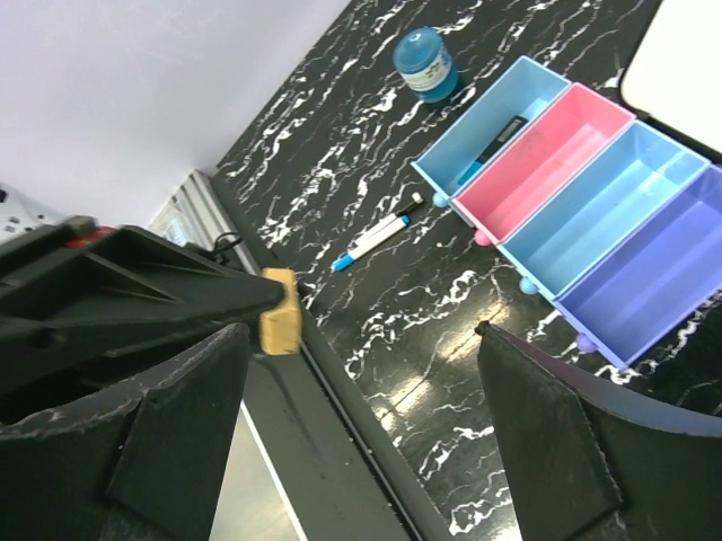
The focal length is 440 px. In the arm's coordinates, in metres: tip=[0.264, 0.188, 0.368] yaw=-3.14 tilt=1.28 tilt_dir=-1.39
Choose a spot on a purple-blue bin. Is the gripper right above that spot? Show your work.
Purple-blue bin: pixel (666, 269)
Where the gripper would land: (544, 403)
Gap right in the picture ≈ 0.126 m
Gap up in the picture ≈ 0.115 m
Picture right, in the arm's axes = (cos(yaw), sin(yaw)) = (cos(-3.14), sin(-3.14)) = (-1.000, -0.002)
Picture up, in the arm's axes = (-sin(yaw), cos(yaw)) = (0.002, -1.000)
Move = gap right × picture right + gap up × picture up = 0.126 × (-1.000, -0.002) + 0.115 × (0.002, -1.000) = (-0.126, -0.115) m
New position = tip + move = (0.264, 0.188) + (-0.126, -0.115) = (0.138, 0.073) m
Length of the move = √((-0.126)² + (-0.115)²) = 0.171 m
Lined up (within 0.02 m)? 0.171 ≥ 0.02, so no
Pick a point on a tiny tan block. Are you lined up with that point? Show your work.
Tiny tan block: pixel (279, 321)
Where the gripper would land: (544, 403)
Gap right in the picture ≈ -0.038 m
Gap up in the picture ≈ 0.010 m
Picture right, in the arm's axes = (cos(yaw), sin(yaw)) = (cos(-3.14), sin(-3.14)) = (-1.000, -0.002)
Picture up, in the arm's axes = (-sin(yaw), cos(yaw)) = (0.002, -1.000)
Move = gap right × picture right + gap up × picture up = -0.038 × (-1.000, -0.002) + 0.010 × (0.002, -1.000) = (0.038, -0.010) m
New position = tip + move = (0.264, 0.188) + (0.038, -0.010) = (0.302, 0.178) m
Length of the move = √(0.038² + (-0.010)²) = 0.039 m
Lined up (within 0.02 m)? 0.039 ≥ 0.02, so no
